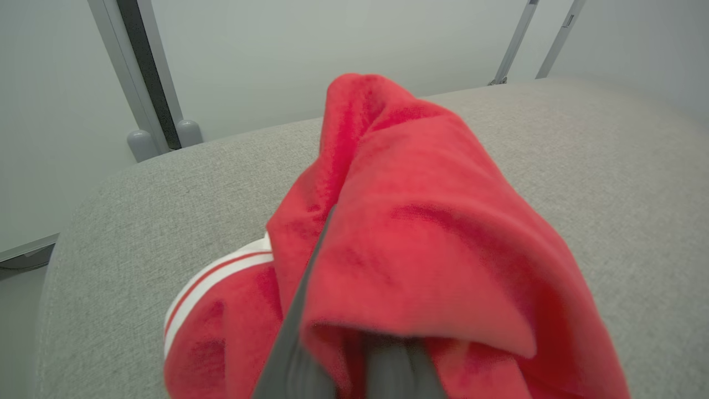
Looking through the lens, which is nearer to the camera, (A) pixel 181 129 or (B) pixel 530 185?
(B) pixel 530 185

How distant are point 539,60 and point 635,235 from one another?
0.917 metres

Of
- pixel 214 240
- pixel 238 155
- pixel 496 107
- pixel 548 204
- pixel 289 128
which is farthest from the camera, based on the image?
pixel 496 107

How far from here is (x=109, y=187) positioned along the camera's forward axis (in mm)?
229

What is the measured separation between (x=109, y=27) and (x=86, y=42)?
0.038 metres

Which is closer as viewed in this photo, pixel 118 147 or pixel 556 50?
pixel 118 147

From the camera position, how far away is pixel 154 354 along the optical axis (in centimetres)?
12.6

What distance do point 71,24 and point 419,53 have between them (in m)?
0.706

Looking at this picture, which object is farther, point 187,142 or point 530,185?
point 187,142

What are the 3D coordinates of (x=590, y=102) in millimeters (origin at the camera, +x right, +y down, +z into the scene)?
(398, -157, 436)

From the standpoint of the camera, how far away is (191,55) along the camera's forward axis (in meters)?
0.452

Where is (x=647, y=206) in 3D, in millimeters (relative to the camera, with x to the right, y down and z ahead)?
(261, 9, 225)

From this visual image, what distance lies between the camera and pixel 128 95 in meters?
0.430

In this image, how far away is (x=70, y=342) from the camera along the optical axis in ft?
0.440

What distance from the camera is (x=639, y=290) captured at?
0.531 feet

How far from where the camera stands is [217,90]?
51.1cm

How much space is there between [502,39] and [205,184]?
105.6cm

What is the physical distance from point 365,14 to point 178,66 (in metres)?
0.389

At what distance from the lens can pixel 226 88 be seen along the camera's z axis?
51.9 cm

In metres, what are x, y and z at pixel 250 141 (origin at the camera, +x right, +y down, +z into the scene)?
(-0.106, -0.057, 0.279)

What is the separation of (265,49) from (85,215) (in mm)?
430

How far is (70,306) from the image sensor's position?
14.9cm

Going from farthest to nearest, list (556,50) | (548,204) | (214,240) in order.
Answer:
(556,50)
(548,204)
(214,240)
